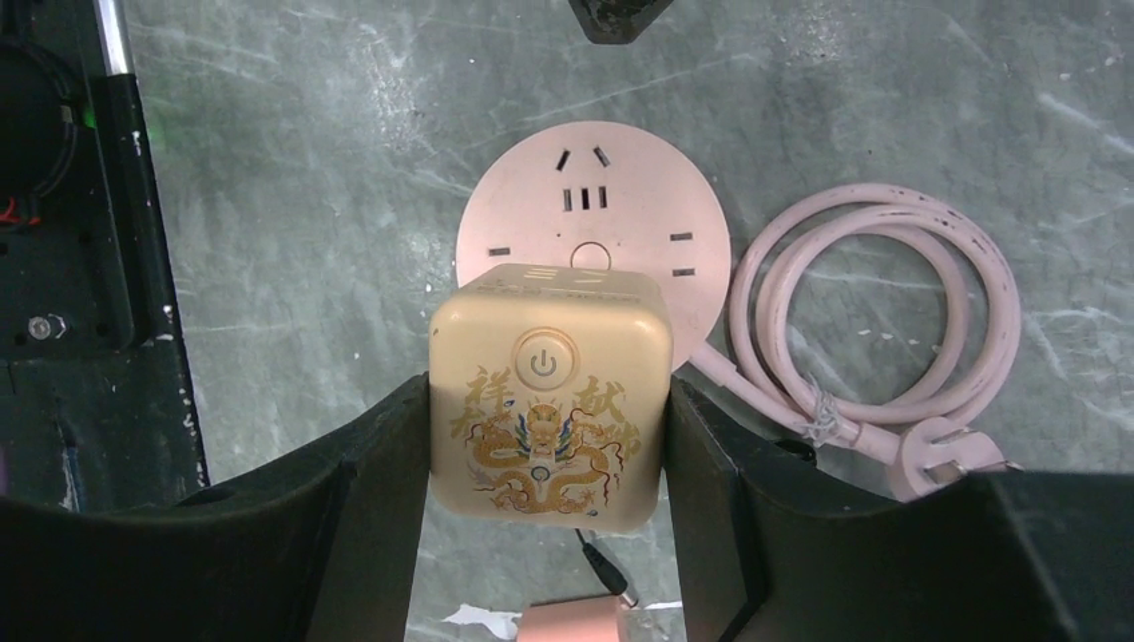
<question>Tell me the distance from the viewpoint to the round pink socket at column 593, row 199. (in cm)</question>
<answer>The depth is 20.9 centimeters.</answer>
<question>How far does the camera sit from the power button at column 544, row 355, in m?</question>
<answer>The camera is 0.131 meters from the power button at column 544, row 355.</answer>
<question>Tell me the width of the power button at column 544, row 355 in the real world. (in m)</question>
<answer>Maybe 0.013 meters.</answer>
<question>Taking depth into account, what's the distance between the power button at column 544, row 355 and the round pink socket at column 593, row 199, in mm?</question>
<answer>It comes to 94 millimeters.</answer>
